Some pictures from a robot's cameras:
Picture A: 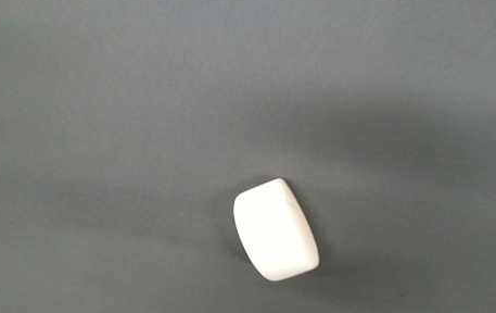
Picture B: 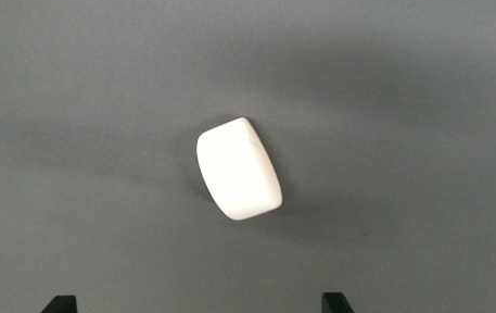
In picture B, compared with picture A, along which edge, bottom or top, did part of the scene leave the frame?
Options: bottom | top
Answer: top
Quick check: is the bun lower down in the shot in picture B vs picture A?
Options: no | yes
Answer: no
